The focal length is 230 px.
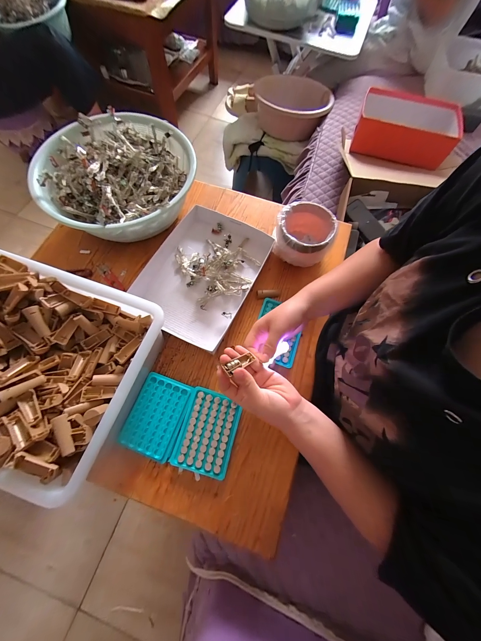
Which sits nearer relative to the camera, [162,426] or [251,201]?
[162,426]

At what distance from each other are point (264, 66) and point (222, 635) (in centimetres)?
295.7

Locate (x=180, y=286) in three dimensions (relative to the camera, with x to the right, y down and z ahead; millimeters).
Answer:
(-133, -76, 503)

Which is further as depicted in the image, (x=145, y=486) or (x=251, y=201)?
(x=251, y=201)

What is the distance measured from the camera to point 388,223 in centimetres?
67.8

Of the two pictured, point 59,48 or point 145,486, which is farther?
point 59,48

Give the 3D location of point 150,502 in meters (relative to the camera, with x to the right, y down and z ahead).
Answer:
(-0.145, 0.295, 0.366)

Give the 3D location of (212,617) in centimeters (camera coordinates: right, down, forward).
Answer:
(-4.5, 47.4, 35.9)

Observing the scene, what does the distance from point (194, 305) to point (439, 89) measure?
4.290 feet

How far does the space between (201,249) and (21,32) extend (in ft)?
4.307

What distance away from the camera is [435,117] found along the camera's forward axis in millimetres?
790

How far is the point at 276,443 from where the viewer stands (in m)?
0.396

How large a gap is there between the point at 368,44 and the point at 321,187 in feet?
3.147

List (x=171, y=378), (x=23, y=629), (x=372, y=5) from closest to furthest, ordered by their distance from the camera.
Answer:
(x=171, y=378)
(x=23, y=629)
(x=372, y=5)

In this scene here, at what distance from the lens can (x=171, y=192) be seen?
48.8 centimetres

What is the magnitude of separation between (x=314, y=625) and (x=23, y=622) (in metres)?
0.946

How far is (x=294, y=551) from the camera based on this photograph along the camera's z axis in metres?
0.424

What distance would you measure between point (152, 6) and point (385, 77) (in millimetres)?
1089

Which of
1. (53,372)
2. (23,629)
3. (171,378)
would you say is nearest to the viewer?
(53,372)

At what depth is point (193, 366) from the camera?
446mm

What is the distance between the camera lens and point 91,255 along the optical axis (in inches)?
20.75

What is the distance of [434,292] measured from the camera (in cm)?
22.5

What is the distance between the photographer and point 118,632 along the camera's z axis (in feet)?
2.254
